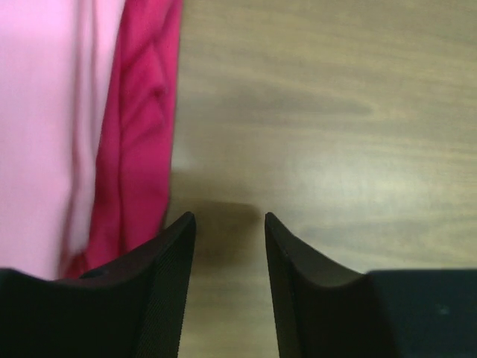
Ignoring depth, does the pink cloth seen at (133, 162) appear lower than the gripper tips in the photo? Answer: no
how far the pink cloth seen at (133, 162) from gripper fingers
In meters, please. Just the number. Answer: 0.054
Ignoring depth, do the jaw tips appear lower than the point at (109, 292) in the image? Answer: no
